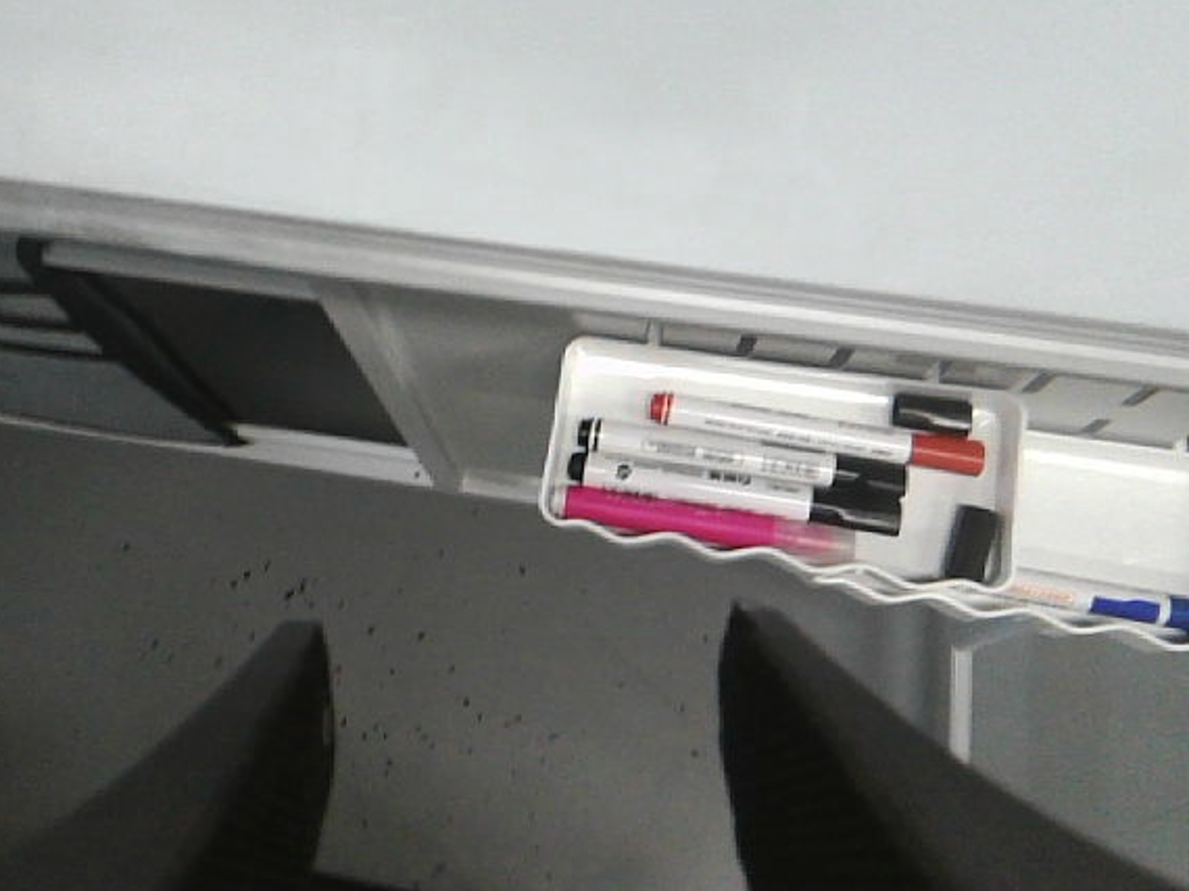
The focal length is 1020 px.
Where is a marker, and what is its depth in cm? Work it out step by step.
Location: (950, 453)
Endpoints: (649, 405), (983, 459)
Apparent size = √((983 - 649)² + (459 - 405)²) = 338 px
Actual size ≈ 14.3 cm
Distance from the camera = focal length × actual size / apparent size = 1020 × 14.3 / 338 = 43.2 cm
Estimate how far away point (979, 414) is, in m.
0.447
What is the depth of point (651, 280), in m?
0.320
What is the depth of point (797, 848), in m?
0.091
